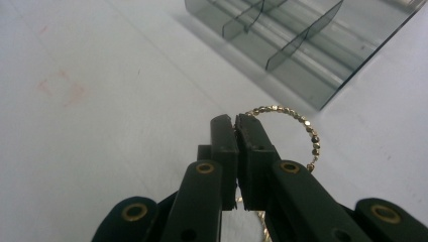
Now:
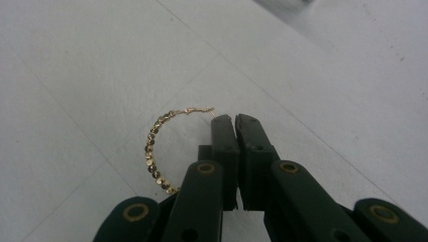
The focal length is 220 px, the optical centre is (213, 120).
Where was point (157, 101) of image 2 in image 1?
hidden
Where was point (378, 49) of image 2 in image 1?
[371, 148]
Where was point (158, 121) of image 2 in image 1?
hidden
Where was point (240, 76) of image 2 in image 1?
hidden
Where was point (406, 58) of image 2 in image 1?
[392, 157]
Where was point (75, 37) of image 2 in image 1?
[148, 121]
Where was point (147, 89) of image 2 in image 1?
hidden
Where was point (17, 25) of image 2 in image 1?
[106, 108]
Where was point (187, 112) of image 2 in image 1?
hidden
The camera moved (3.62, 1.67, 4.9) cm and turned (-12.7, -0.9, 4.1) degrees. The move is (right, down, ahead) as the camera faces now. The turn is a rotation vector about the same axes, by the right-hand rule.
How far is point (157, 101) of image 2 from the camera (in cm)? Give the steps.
Same point in image 1: hidden, so can't triangulate
Depth by eye ~ 13.2 cm
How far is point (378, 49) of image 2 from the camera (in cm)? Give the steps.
Same point in image 1: (371, 148)
Lens distortion: small
Corrected for the turn = (371, 148) rotated by (12.7, 0.9, -4.1) degrees = (377, 87)
Shift in y = 87 - 49 = 38 px
Pixels from centre = 87 - 120 = -33 px
Depth = (focal length * move down - pixels from centre * move ahead) / shift = (220 * 1.67 - (-33) * 4.9) / 38 = (367.4 - (-161.7)) / 38 = 529.1 / 38 = 13.9 cm
